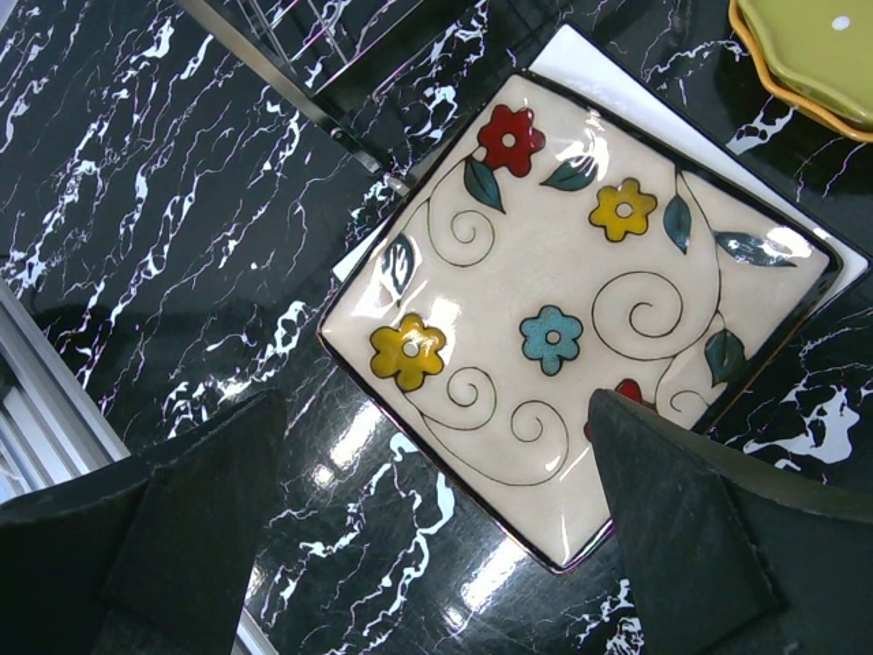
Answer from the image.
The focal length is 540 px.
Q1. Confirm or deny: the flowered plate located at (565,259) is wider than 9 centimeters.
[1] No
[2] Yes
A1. [2] Yes

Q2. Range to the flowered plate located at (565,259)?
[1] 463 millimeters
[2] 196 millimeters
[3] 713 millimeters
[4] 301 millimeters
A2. [4] 301 millimeters

